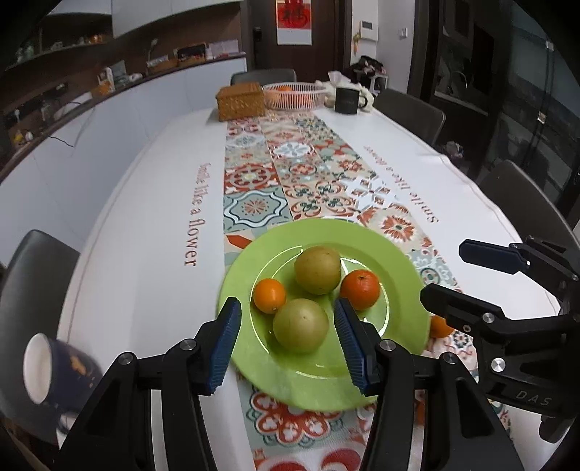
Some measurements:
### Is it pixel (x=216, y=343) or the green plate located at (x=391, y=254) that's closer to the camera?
pixel (x=216, y=343)

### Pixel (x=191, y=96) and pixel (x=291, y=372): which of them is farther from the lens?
pixel (x=191, y=96)

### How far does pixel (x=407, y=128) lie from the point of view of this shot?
about 0.621 m

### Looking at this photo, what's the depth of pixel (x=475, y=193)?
about 0.377 m

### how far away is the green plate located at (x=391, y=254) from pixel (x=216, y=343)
about 0.227 m

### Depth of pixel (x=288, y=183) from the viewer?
about 0.373 m

